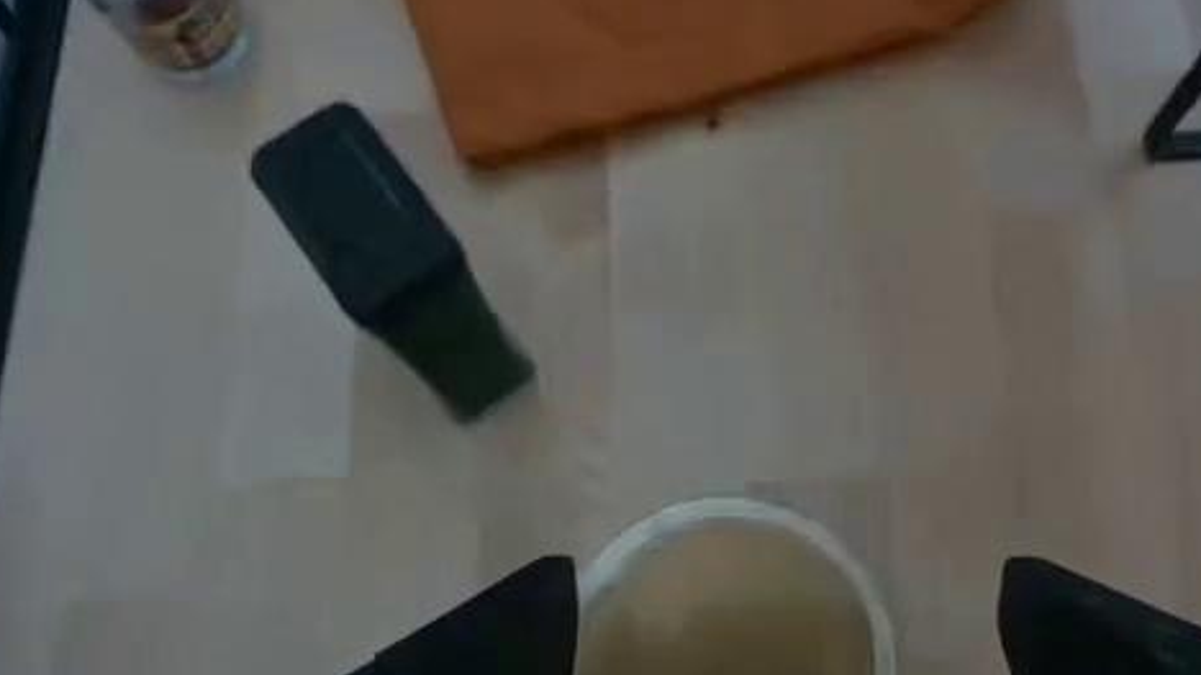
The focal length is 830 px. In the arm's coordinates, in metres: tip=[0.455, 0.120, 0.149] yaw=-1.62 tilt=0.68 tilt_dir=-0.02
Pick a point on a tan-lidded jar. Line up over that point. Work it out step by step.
Tan-lidded jar: pixel (735, 663)
Going straight down, the gripper lands at: (776, 622)
Error right in the picture ≈ -0.007 m
Error up in the picture ≈ -0.006 m
Picture right, in the arm's axes = (cos(yaw), sin(yaw)) = (cos(-1.62), sin(-1.62)) = (-0.049, -0.999)
Picture up, in the arm's axes = (-sin(yaw), cos(yaw)) = (0.999, -0.049)
Move = error right × picture right + error up × picture up = -0.007 × (-0.049, -0.999) + (-0.006) × (0.999, -0.049) = (-0.006, 0.007) m
New position = tip + move = (0.455, 0.120) + (-0.006, 0.007) = (0.449, 0.127) m
Distance to move = √((-0.006)² + 0.007²) = 0.009 m
Lined up already (within 0.02 m)? 0.009 < 0.02, so yes
